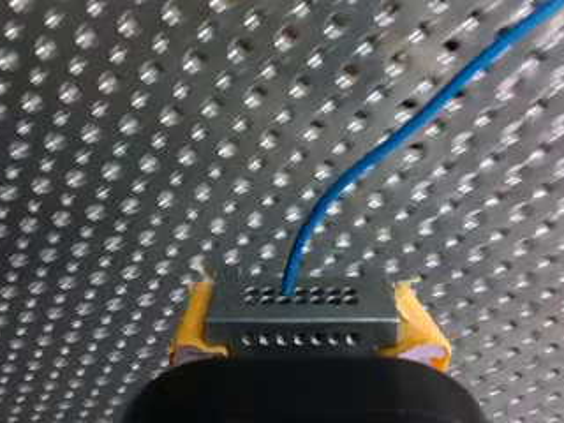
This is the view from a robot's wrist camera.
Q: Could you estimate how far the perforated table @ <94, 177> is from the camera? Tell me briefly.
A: Close to 260 mm.
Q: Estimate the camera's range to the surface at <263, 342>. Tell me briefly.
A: Estimated at 119 mm.
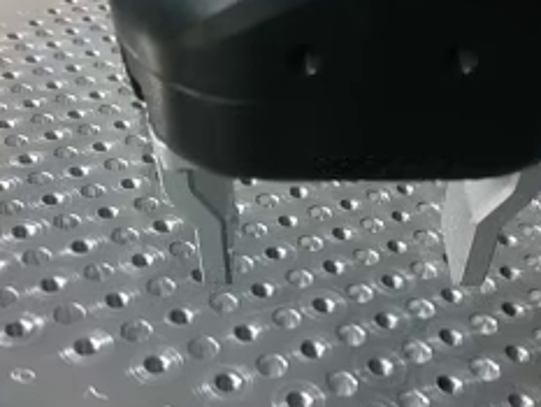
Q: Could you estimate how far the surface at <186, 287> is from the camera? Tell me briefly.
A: Close to 219 mm.
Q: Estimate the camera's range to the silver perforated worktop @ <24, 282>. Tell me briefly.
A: Estimated at 212 mm.
